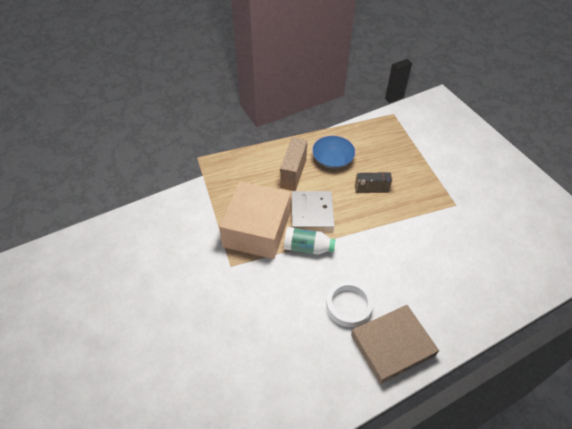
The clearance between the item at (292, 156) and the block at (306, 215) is 1.9 centimeters.
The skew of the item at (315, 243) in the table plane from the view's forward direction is 80 degrees.
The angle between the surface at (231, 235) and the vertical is 0 degrees.
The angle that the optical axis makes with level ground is 53 degrees.
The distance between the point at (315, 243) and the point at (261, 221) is 12.8 centimeters.
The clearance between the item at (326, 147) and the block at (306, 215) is 7.3 centimeters.
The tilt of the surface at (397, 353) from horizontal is 0 degrees.
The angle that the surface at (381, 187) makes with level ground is 90 degrees.
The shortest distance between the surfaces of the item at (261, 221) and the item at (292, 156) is 6.8 centimeters.
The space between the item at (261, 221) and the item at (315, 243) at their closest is 1.2 centimeters.
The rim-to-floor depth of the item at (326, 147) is 3.2 centimeters.
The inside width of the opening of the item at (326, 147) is 10.9 centimeters.
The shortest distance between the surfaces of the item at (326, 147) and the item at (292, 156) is 1.3 centimeters.
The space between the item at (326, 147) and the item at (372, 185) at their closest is 4.5 centimeters.
